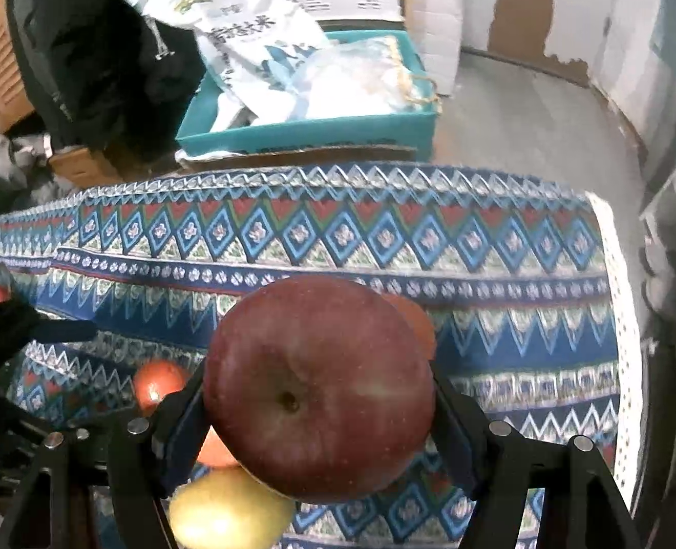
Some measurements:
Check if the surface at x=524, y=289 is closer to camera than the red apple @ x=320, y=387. No
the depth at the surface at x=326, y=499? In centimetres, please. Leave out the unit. 7.2
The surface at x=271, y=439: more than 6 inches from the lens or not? No
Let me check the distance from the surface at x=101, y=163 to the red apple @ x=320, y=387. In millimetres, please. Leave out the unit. 990
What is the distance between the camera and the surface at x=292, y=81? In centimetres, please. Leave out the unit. 38.4
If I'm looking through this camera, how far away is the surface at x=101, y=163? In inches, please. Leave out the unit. 27.3
